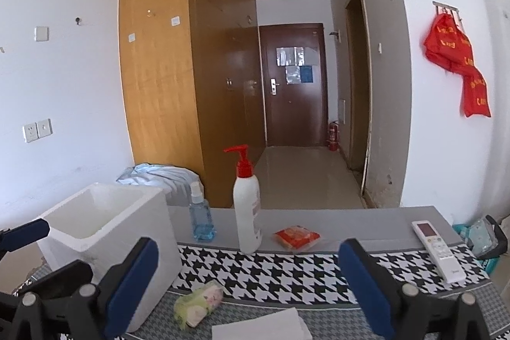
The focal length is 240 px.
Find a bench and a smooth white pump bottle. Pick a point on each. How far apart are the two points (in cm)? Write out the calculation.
Bench: pixel (344, 220), depth ≈ 49.8 cm
Smooth white pump bottle: pixel (246, 216), depth ≈ 40.1 cm
Difference in the image plane ≈ 22.3 cm
Depth difference = 49.8 − 40.1 = 9.7 cm
Straight-line distance = √(difference in the image plane² + depth difference²) = √(22.3² + 9.7²) = 24.3 cm
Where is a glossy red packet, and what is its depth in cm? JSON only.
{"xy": [297, 236], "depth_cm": 42.8}
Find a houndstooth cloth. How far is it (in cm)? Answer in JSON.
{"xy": [286, 271], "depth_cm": 37.6}
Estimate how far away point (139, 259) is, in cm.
9.0
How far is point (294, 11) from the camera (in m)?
3.08
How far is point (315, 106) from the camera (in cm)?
357.9
